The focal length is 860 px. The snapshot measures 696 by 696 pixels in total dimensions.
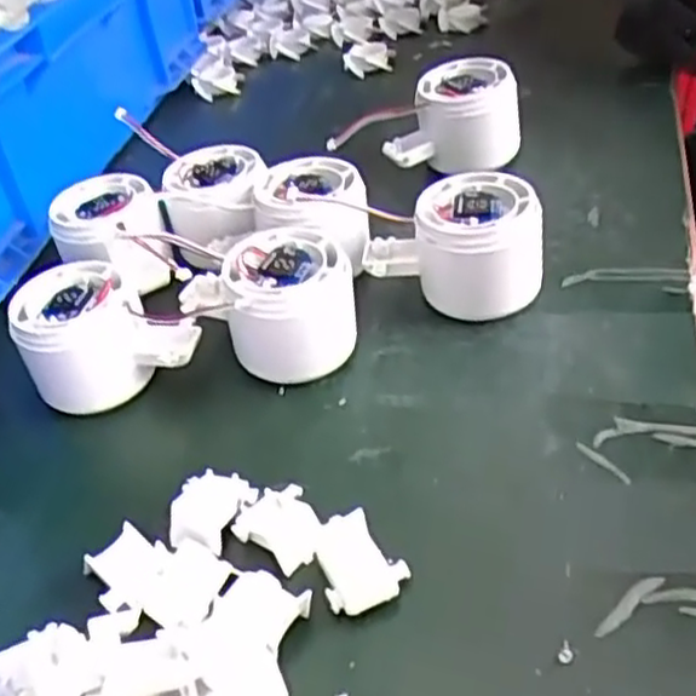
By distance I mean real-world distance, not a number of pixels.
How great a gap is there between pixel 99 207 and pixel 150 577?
220 millimetres

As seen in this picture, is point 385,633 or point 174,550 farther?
point 174,550

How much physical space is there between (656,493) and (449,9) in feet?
1.661

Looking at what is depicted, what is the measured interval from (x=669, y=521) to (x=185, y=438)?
199 mm

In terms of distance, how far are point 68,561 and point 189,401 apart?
0.297 ft

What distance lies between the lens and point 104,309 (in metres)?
0.379

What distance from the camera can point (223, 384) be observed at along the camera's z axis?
0.402 metres

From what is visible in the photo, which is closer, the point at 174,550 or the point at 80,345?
the point at 174,550

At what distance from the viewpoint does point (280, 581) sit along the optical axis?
0.305 metres

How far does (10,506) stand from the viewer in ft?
1.211

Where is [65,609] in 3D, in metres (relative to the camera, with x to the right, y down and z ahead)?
(-0.103, 0.095, 0.313)

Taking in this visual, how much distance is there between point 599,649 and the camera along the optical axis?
0.277 m

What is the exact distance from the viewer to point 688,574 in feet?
0.959

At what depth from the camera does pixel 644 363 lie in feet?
1.220

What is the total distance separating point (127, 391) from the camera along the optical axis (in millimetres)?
396

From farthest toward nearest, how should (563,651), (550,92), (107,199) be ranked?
(550,92) → (107,199) → (563,651)

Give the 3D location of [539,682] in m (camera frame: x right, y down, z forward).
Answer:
(0.060, 0.104, 0.273)

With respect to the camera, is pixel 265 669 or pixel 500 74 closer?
pixel 265 669

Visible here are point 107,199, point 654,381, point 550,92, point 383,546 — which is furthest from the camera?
point 550,92

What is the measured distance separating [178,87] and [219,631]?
0.485 meters

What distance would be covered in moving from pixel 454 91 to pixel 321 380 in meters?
0.204

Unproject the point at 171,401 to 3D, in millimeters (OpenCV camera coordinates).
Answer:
(-82, 25, 397)

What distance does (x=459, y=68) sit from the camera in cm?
51.4
